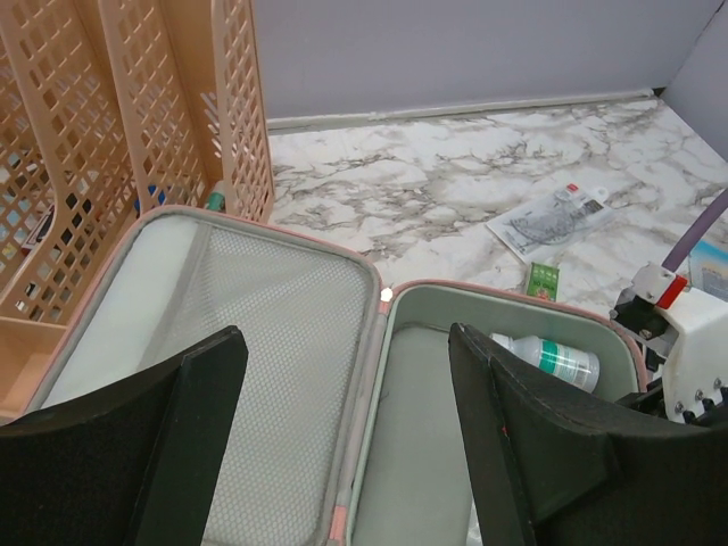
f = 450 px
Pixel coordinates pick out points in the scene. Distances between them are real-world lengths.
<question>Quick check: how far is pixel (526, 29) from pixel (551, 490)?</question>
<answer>73.6 cm</answer>
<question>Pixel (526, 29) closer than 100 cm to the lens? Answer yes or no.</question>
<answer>yes</answer>
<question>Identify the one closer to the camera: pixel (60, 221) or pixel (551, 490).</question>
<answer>pixel (551, 490)</answer>
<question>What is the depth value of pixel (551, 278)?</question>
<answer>50.3 cm</answer>
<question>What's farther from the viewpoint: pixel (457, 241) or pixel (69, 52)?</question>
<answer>pixel (457, 241)</answer>
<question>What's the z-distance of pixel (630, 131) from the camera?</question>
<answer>71.7 cm</answer>
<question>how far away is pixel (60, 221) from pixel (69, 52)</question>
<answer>15.2 cm</answer>
